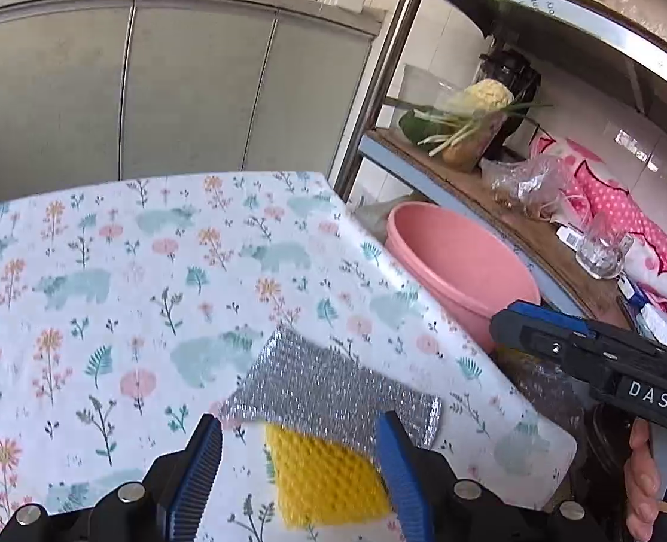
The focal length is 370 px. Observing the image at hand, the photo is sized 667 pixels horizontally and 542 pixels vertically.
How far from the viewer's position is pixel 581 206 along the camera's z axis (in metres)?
0.61

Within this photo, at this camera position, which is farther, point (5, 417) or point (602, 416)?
point (602, 416)

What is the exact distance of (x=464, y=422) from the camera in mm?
241

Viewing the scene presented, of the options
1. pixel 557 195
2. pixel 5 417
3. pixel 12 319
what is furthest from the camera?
pixel 557 195

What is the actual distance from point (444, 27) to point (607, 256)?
0.83 meters

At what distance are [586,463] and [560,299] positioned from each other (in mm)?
379

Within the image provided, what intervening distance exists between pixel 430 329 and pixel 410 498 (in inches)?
9.64

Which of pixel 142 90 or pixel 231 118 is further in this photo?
pixel 231 118

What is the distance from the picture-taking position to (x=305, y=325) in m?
0.27

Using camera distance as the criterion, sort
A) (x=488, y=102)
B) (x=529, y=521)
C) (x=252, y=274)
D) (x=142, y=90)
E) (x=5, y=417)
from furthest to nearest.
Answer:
(x=142, y=90) → (x=488, y=102) → (x=252, y=274) → (x=5, y=417) → (x=529, y=521)

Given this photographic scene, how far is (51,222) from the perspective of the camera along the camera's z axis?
273 mm

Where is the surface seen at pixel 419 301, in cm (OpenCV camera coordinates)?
(7.9, 2.7, 33.3)

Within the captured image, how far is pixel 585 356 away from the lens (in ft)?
0.44

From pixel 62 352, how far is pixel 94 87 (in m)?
0.82

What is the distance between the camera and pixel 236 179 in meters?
0.41

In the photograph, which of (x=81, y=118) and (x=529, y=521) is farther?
(x=81, y=118)

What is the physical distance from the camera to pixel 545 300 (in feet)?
1.62

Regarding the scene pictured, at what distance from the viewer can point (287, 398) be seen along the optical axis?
196mm

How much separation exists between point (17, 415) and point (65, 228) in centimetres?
19.2

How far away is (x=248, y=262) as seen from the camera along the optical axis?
0.31m

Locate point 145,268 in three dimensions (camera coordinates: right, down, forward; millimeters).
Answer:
(-148, -6, 267)

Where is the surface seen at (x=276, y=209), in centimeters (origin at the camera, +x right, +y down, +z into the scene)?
(-6.1, -6.8, 39.7)

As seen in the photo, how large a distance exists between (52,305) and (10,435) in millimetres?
105
